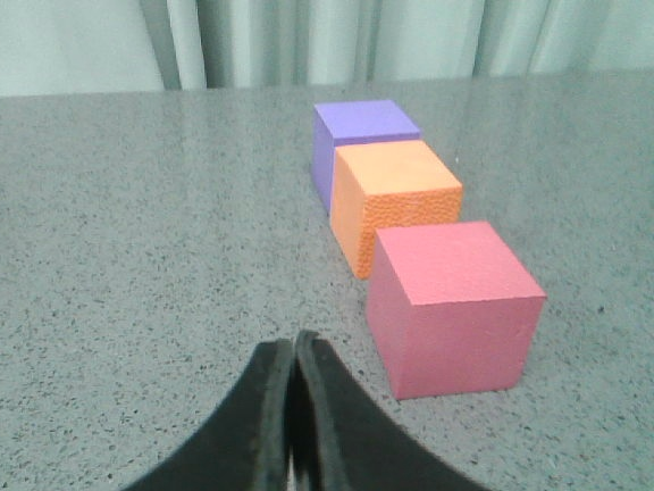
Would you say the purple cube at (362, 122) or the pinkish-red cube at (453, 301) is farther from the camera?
The purple cube.
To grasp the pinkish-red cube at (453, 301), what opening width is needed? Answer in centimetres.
9.0 centimetres.
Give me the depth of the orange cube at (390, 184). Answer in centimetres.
31.6 centimetres.
